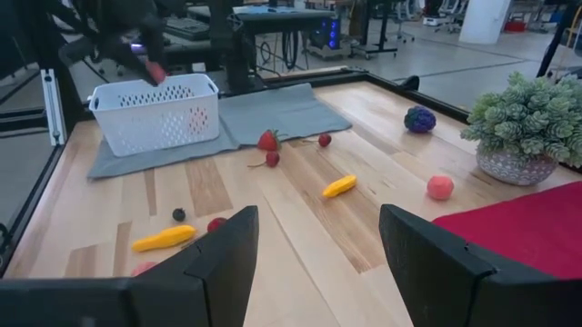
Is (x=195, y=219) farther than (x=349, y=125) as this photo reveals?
No

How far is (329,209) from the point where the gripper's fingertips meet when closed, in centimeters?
26.3

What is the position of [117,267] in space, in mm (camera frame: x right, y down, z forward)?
(-174, 102, 291)

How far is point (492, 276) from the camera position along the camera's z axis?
0.06m

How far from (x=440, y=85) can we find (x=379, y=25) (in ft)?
7.71

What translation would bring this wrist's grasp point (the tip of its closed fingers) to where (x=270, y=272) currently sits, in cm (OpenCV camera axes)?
(-3.2, 8.7, 17.7)

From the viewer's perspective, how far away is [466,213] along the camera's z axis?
13.77 inches

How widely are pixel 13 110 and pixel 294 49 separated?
115.9cm

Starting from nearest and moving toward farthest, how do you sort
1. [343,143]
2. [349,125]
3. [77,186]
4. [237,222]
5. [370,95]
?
[237,222], [77,186], [343,143], [349,125], [370,95]

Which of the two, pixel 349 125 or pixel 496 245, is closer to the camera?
pixel 496 245

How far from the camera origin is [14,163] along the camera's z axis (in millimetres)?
476

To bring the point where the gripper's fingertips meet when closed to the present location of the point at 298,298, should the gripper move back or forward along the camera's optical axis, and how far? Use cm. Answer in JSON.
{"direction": "forward", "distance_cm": 15.5}

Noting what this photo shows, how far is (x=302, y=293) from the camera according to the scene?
0.27m

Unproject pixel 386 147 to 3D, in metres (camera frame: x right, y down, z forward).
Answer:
(0.161, -0.030, 0.504)

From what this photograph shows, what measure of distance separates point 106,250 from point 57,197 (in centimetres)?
14.5

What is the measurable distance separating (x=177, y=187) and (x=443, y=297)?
0.39 m

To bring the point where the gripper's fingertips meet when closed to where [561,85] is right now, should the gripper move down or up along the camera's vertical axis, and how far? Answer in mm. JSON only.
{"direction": "up", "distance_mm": 114}

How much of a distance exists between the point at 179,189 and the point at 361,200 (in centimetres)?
24.5

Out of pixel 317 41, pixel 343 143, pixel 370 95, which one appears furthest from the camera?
pixel 317 41

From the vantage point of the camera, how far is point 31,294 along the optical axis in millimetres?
34

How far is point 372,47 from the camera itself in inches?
198.26

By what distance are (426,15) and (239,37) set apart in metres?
6.87

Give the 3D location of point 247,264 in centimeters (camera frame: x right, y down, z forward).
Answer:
(-1.3, 3.0, 8.7)

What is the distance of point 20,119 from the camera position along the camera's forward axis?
1.864 feet

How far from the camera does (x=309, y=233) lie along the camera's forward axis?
13.07 inches

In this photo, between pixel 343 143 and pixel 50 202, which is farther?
pixel 343 143

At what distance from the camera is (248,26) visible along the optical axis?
1.08 m
